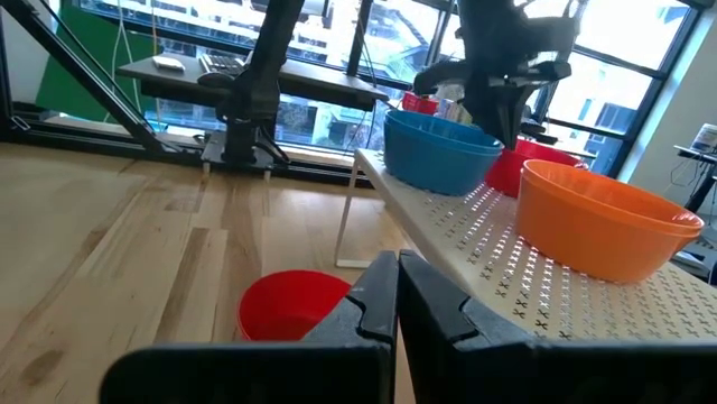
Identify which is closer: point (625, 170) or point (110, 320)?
point (110, 320)

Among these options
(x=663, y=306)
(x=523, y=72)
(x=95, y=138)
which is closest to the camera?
(x=663, y=306)

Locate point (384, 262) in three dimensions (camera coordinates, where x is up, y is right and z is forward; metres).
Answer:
(-0.016, 0.005, 0.095)

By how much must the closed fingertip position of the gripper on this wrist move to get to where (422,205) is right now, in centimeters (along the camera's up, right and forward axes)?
(1.6, 3.7, 19.0)

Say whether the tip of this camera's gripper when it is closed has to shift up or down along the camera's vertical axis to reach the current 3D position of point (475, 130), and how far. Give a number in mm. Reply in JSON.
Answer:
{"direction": "up", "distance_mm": 96}

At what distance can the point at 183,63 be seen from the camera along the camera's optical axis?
4.200 feet

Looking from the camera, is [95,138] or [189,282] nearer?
[189,282]

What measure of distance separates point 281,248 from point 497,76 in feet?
1.074

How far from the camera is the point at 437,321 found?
65 millimetres

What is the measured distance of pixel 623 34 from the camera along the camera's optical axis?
12.095ft

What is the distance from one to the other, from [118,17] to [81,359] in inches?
129.41

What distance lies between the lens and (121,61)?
274.7 centimetres

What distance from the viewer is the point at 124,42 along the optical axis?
2.701 meters

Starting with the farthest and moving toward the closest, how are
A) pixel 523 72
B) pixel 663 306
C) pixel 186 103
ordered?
pixel 186 103, pixel 523 72, pixel 663 306

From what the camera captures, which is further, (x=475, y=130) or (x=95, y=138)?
(x=95, y=138)

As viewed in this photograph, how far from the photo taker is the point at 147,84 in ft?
3.334

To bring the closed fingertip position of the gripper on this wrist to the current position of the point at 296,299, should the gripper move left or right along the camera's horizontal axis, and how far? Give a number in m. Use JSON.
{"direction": "left", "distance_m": 0.078}

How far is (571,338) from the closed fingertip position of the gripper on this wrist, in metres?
0.122

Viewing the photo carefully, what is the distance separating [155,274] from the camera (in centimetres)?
37.6

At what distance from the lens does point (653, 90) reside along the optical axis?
13.088ft

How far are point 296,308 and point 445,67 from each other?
10.86 inches

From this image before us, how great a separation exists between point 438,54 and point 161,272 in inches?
136.11

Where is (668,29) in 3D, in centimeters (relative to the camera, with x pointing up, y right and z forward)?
(180.1, 316.3, 376.2)

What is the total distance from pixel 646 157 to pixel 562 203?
16.283 ft

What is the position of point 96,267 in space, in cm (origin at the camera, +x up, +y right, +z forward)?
(-6.6, -27.1, 36.4)

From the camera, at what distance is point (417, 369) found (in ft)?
0.264

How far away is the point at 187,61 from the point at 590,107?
13.409ft
